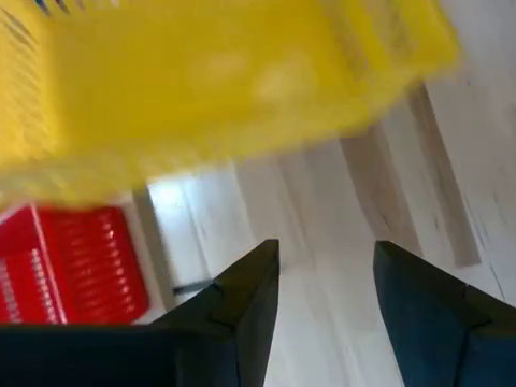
Moving straight along its axis, the tool tip reaches the level of the red basket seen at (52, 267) after 4 inches.
Lining up the fingers on the red basket means moving them 7 inches left and 2 inches down.
